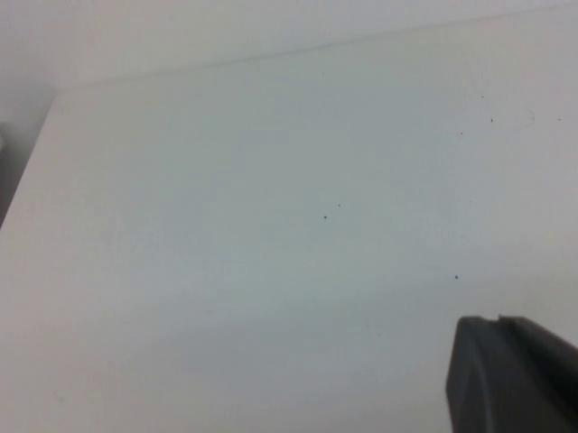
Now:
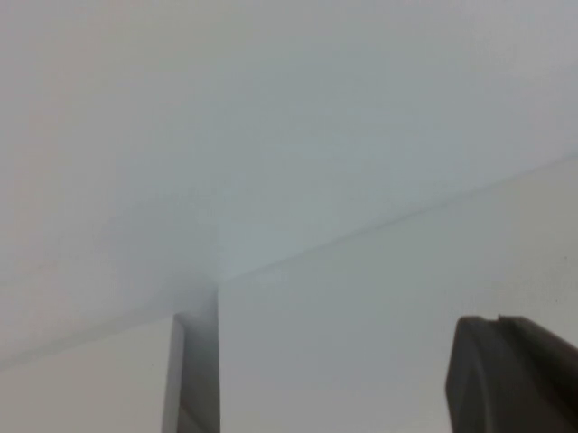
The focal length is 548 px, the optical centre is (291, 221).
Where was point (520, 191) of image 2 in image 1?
[438, 41]
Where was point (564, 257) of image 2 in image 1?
[469, 98]
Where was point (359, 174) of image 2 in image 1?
out of view
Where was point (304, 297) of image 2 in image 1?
[157, 111]
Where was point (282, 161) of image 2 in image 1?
out of view
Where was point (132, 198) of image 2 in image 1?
out of view
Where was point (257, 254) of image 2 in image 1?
[112, 56]
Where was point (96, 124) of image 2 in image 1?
out of view
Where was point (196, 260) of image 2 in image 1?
[29, 41]
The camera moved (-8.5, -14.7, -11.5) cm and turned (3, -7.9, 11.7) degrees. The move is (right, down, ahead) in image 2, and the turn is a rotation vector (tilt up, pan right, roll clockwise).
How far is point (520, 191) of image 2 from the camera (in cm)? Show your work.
Match in image 1: (438, 41)
Lens distortion: small
Without the rotation = (438, 41) rotated by (-3, 7.9, -11.7) degrees = (480, 31)
Disparity in y = 31 - 191 = -160 px
Pixels from centre = 31 - 221 = -190 px
Depth = (focal length * move down - pixels from centre * move ahead) / disparity = (548 * (-14.7) - (-190) * (-11.5)) / (-160) = (-8055.6 - 2185) / (-160) = -10240.6 / (-160) = 64.0 cm
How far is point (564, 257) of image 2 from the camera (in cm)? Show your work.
Match in image 1: (469, 98)
Lens distortion: small
Without the rotation = (469, 98) rotated by (-3, 7.9, -11.7) degrees = (526, 79)
Disparity in y = 79 - 257 = -178 px
Pixels from centre = 79 - 221 = -142 px
Depth = (focal length * move down - pixels from centre * move ahead) / disparity = (548 * (-14.7) - (-142) * (-11.5)) / (-178) = (-8055.6 - 1633) / (-178) = -9688.6 / (-178) = 54.4 cm
